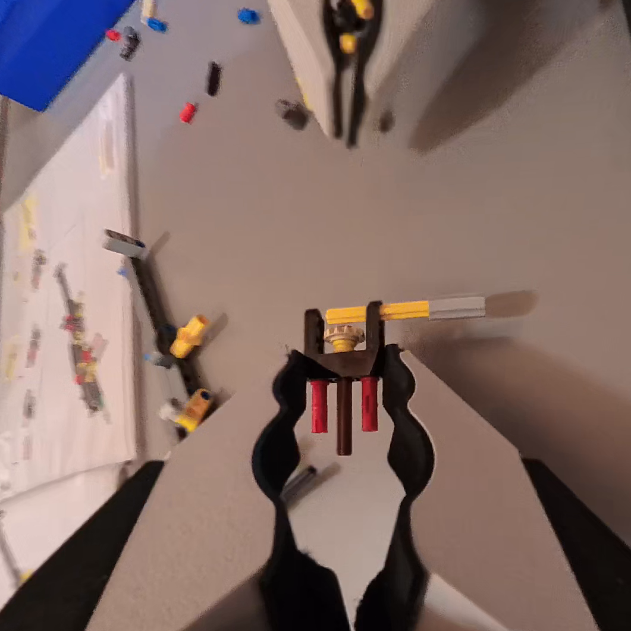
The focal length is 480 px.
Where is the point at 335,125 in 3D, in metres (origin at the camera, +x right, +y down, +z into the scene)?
(0.008, -0.058, 0.172)

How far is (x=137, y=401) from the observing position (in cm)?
26.6

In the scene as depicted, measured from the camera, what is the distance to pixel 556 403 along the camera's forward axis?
12.8 centimetres

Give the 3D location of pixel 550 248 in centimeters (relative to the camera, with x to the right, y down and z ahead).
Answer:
(7.0, -1.8, 14.4)

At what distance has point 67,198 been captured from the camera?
1.279 feet

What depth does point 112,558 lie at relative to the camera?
0.232ft

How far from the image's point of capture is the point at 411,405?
0.106m

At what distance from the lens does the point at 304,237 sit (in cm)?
21.7

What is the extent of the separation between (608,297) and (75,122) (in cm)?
41.5

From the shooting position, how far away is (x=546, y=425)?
0.128 meters

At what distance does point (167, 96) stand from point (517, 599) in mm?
338

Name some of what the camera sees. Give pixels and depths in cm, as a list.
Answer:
- small black sub-assembly (342,337): 14.5 cm
- instruction booklet (70,288): 35.2 cm
- long black beam assembly (168,335): 24.9 cm
- table (490,226): 16.0 cm

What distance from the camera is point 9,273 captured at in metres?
0.440

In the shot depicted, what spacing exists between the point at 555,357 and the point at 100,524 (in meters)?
0.121
